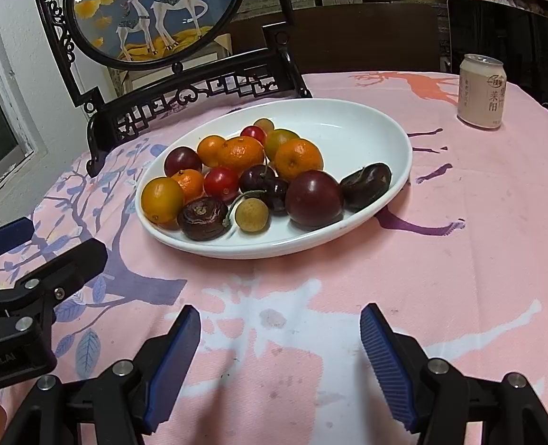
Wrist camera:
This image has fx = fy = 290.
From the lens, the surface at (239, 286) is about 0.192 m away.
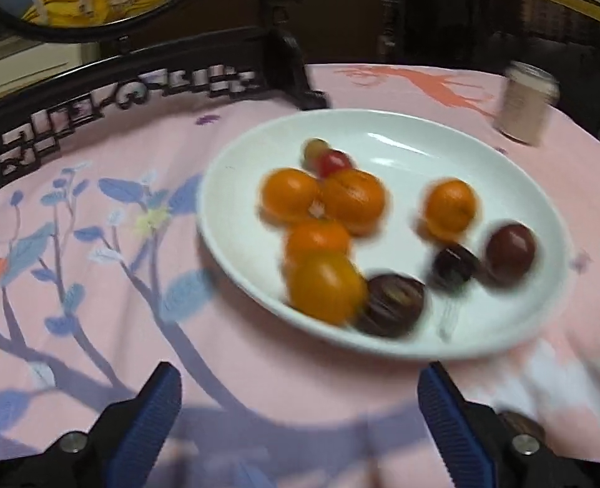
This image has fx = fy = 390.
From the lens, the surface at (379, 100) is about 0.452 m away.
